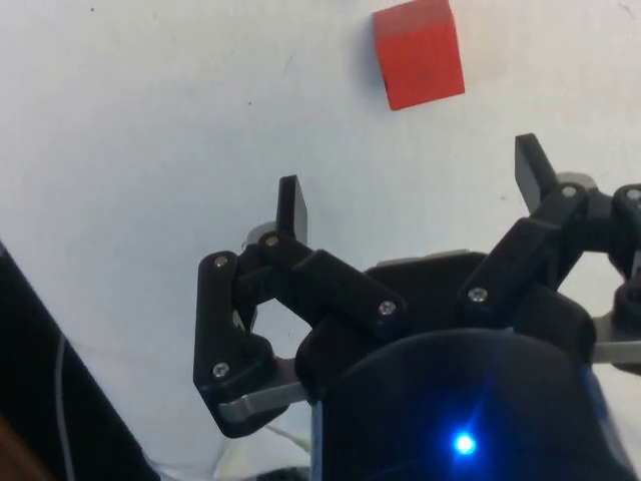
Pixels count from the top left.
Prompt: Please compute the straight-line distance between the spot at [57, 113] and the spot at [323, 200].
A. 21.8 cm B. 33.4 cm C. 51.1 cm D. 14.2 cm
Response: A

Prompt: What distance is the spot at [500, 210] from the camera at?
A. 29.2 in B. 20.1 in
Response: B

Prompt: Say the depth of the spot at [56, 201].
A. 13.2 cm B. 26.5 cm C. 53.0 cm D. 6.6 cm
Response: C

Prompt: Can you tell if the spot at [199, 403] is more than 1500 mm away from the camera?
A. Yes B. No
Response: B

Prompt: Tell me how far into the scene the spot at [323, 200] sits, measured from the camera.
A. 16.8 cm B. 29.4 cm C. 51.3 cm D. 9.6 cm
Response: C

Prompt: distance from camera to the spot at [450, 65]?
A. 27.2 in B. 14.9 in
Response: B

